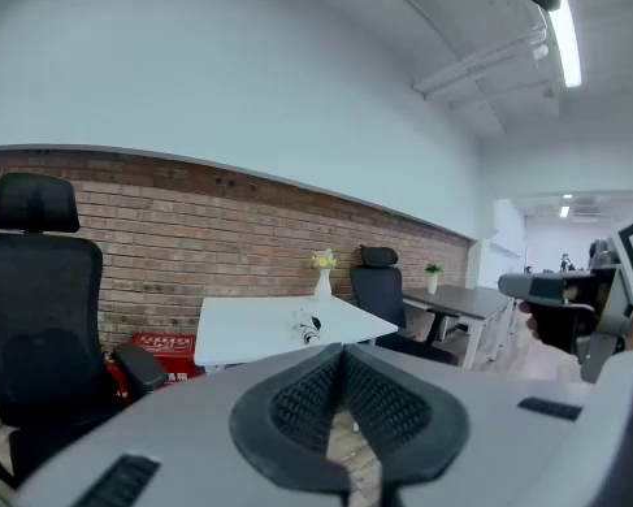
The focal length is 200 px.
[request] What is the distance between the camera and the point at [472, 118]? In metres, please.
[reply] 2.008
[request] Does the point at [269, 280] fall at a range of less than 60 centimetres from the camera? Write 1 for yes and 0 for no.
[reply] 0
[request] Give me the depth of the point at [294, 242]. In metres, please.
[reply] 1.235
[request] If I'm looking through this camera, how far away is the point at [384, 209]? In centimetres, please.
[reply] 150.9
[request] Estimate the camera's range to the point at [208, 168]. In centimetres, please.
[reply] 96.9
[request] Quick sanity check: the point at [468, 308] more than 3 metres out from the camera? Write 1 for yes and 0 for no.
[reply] 0
